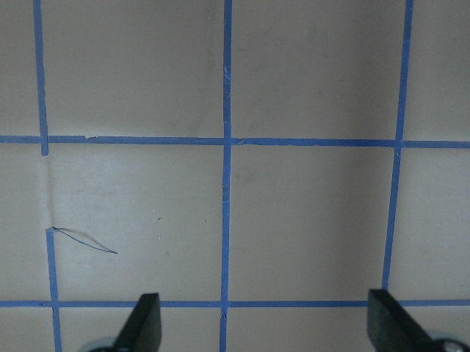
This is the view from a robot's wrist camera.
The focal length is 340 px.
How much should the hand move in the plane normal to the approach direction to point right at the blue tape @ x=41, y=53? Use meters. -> The alignment correction needed for the blue tape @ x=41, y=53 in the tool frame is 0.264 m to the left and 0.184 m up.
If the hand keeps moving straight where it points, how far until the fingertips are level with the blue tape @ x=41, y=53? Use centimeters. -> About 30.0 cm.
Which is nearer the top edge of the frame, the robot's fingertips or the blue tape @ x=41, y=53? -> The blue tape @ x=41, y=53 is closer to the top edge than the robot's fingertips.
